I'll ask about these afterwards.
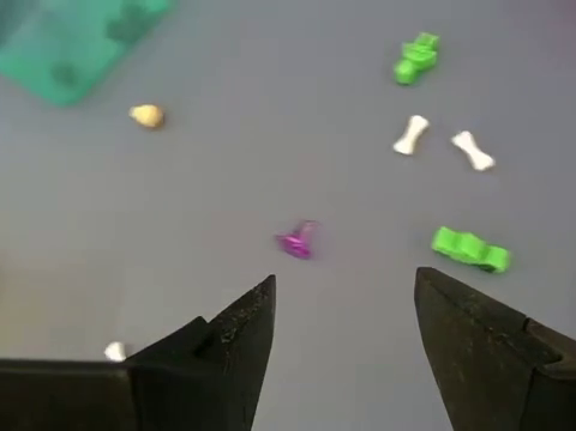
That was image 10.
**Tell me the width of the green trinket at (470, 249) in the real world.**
1.6 cm.

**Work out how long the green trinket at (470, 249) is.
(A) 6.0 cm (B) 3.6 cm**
(B)

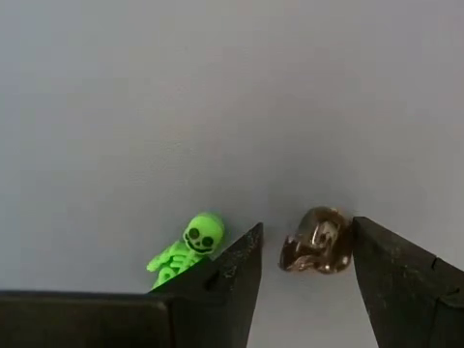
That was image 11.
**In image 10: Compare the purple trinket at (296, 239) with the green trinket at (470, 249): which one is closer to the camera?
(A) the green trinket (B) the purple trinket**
(A)

